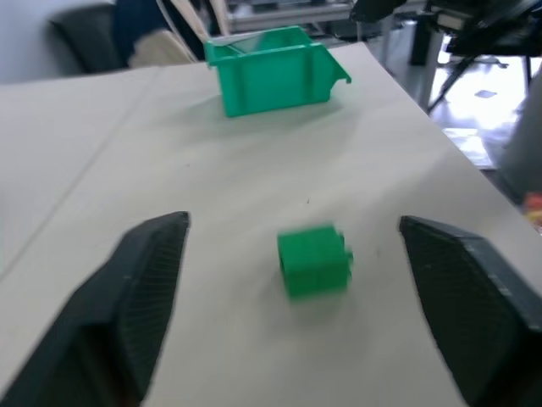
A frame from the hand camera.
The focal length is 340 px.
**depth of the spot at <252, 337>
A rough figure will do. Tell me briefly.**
Roughly 19 centimeters.

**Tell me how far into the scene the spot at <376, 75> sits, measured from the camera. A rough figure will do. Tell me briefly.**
51 centimeters.

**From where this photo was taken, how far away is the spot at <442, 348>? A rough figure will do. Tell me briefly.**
8 centimeters or so.

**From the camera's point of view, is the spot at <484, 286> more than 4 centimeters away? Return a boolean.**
true

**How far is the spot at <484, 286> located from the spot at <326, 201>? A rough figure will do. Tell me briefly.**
Somewhere around 22 centimeters.

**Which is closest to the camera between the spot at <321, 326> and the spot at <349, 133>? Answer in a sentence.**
That would be the spot at <321, 326>.

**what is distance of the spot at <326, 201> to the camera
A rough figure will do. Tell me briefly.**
About 28 centimeters.

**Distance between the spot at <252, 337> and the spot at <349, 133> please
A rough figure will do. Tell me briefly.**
Roughly 26 centimeters.

